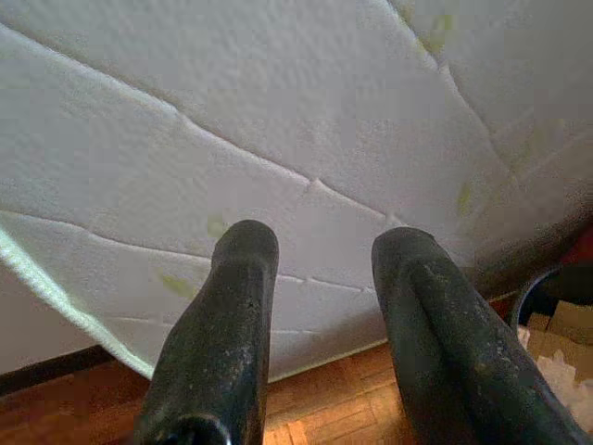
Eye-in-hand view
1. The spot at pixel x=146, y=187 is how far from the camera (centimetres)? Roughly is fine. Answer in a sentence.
In this image, the depth of the spot at pixel x=146, y=187 is roughly 23 cm.
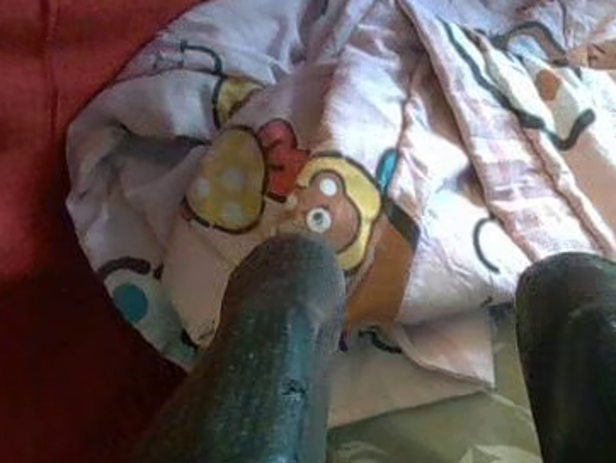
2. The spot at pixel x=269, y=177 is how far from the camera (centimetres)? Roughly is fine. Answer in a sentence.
In this image, the depth of the spot at pixel x=269, y=177 is roughly 41 cm.
